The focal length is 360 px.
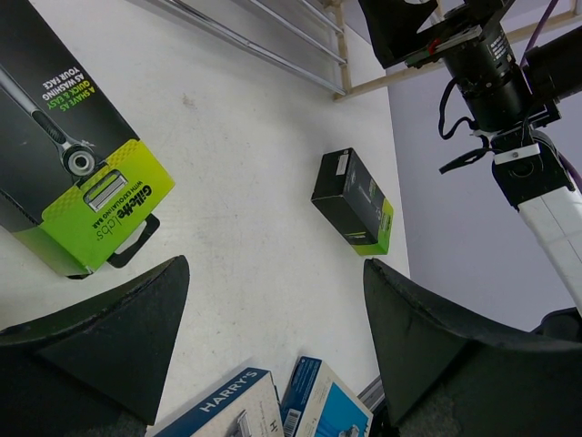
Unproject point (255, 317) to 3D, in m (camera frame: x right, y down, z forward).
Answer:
(-0.040, 0.114, 0.430)

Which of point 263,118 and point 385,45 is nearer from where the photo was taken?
point 385,45

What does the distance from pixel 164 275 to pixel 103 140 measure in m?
0.175

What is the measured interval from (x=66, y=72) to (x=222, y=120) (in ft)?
0.651

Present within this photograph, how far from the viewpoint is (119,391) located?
8.8cm

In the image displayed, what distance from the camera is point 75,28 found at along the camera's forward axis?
0.294m

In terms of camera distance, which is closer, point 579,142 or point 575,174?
point 575,174

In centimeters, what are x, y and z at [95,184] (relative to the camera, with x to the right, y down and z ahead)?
(-13.3, -2.6, 24.4)

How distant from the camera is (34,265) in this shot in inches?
10.02

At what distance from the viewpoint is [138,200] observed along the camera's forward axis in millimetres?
268

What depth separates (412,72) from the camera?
561mm

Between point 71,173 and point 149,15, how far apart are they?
0.212 metres

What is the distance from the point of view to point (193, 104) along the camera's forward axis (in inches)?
15.22

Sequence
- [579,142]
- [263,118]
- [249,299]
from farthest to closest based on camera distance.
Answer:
[579,142], [263,118], [249,299]

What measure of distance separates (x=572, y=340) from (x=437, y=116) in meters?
0.602

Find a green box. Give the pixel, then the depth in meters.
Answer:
(86, 196), 0.239 meters

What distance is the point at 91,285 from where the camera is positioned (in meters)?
0.285

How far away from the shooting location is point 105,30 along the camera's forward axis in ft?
1.032
